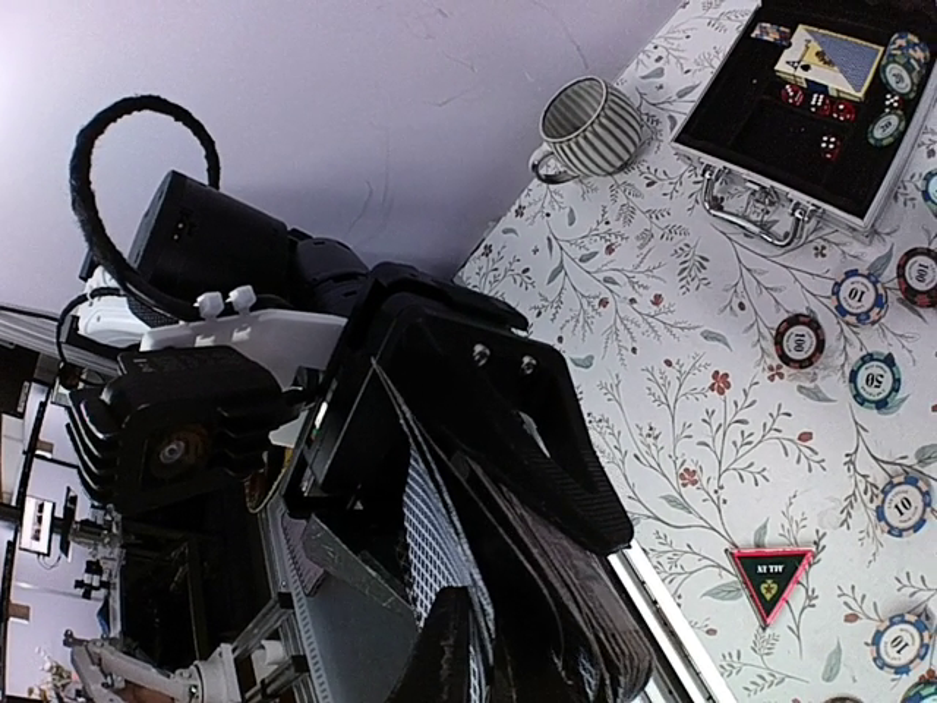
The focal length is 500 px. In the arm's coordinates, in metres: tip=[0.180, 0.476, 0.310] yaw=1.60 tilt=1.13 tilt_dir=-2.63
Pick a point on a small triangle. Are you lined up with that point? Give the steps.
Small triangle: at (769, 571)
Where the gripper would land if it went straight down: (779, 560)
Offset right in the picture ≈ -0.008 m
Offset up in the picture ≈ -0.006 m
Picture right, in the arm's axes = (cos(yaw), sin(yaw)) = (cos(1.60), sin(1.60)) = (-0.029, 1.000)
Picture up, in the arm's axes = (-sin(yaw), cos(yaw)) = (-1.000, -0.029)
Move = offset right × picture right + offset up × picture up = -0.008 × (-0.029, 1.000) + (-0.006) × (-1.000, -0.029) = (0.006, -0.008) m
Target = tip + move = (0.180, 0.476) + (0.006, -0.008) = (0.186, 0.468) m
Length of the move = √(0.006² + (-0.008)²) = 0.010 m
Lined up (within 0.02 m)? 0.010 < 0.02, so yes
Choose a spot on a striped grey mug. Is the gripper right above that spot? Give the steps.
Striped grey mug: at (590, 125)
Where the gripper would land if it went straight down: (779, 560)
Offset right in the picture ≈ -0.041 m
Offset up in the picture ≈ 0.388 m
Picture right, in the arm's axes = (cos(yaw), sin(yaw)) = (cos(1.60), sin(1.60)) = (-0.029, 1.000)
Picture up, in the arm's axes = (-sin(yaw), cos(yaw)) = (-1.000, -0.029)
Move = offset right × picture right + offset up × picture up = -0.041 × (-0.029, 1.000) + 0.388 × (-1.000, -0.029) = (-0.387, -0.052) m
Target = tip + move = (0.180, 0.476) + (-0.387, -0.052) = (-0.207, 0.424) m
Length of the move = √((-0.387)² + (-0.052)²) = 0.390 m
Lined up (within 0.02 m)? 0.390 ≥ 0.02, so no
